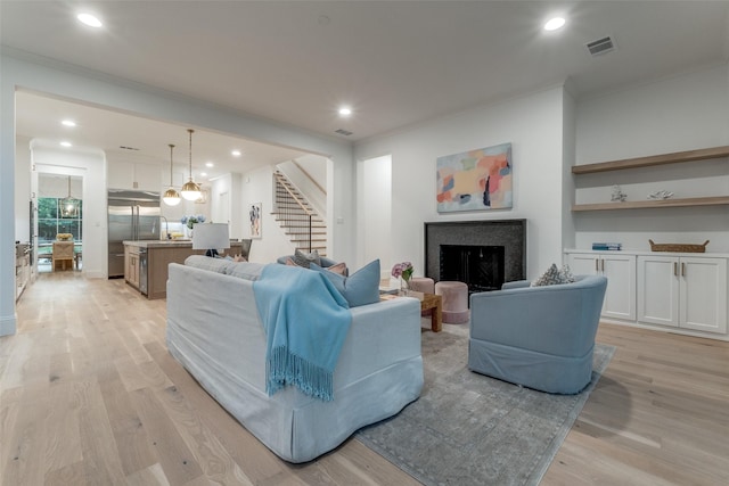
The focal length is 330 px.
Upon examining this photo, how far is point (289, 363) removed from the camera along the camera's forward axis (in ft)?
4.77

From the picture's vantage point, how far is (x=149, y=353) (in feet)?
9.48

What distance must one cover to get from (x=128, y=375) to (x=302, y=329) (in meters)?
1.88

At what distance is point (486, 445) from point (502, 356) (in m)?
0.83

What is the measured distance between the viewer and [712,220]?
11.6ft

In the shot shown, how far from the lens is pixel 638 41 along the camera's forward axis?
3100mm

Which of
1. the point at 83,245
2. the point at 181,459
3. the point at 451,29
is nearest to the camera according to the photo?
the point at 181,459

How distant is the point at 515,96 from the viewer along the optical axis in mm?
4246

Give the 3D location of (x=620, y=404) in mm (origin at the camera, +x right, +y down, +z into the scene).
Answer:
(1611, 1019, 2055)

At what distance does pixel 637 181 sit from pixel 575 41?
1954 mm

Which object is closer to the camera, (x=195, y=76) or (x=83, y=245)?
(x=195, y=76)

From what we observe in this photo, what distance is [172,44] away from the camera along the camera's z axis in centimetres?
311

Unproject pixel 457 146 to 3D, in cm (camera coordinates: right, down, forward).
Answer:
(138, -144, 484)

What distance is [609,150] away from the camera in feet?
13.5

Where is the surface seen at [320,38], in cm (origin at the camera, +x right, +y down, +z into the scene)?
(-41, -190, 302)

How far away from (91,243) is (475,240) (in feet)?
28.6

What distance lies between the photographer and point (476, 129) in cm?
465

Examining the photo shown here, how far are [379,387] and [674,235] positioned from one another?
406 cm

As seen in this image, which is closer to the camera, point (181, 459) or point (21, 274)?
point (181, 459)

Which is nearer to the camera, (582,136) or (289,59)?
(289,59)

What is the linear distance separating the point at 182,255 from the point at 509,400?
219 inches

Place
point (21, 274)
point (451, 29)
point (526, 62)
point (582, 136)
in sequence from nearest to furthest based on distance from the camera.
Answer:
point (451, 29) → point (526, 62) → point (582, 136) → point (21, 274)

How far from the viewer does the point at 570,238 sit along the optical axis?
414cm
